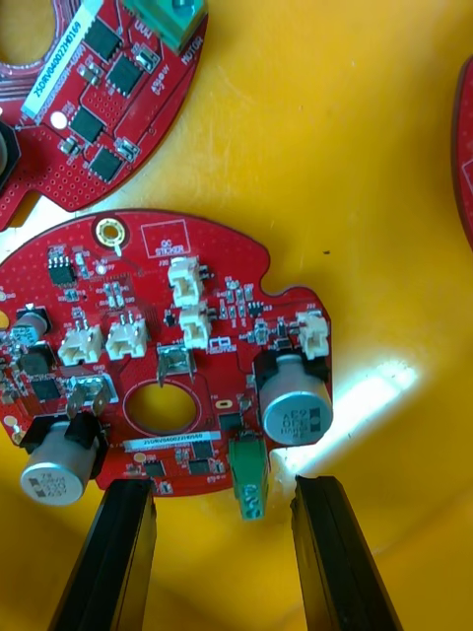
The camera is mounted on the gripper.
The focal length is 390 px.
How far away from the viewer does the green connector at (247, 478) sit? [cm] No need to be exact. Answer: 10 centimeters.
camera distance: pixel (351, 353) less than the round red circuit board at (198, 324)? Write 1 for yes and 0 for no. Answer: 0
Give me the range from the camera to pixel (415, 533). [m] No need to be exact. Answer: The depth is 0.13 meters.
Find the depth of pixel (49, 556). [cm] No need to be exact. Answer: Around 12 centimeters.
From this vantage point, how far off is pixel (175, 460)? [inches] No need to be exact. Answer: 4 inches from the camera.
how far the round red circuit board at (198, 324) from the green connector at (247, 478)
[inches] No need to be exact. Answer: roughly 2 inches
